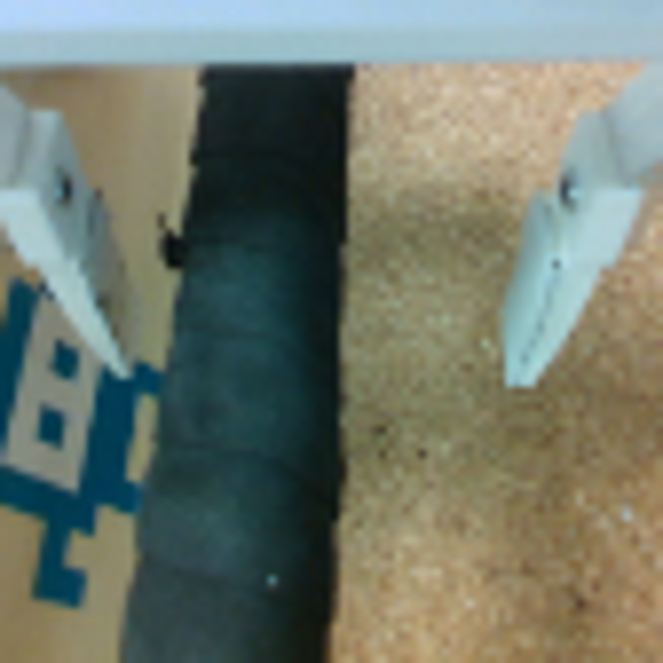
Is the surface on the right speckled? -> Yes, the surface on the right is speckled.
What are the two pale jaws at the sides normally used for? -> They are normally used for gripping and holding objects.
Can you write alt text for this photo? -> Blurry view between two pale gripper jaws of a dark band separating a speckled tan surface from a beige one with a blue blocky design.
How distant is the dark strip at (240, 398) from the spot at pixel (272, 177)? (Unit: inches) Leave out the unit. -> 1.5
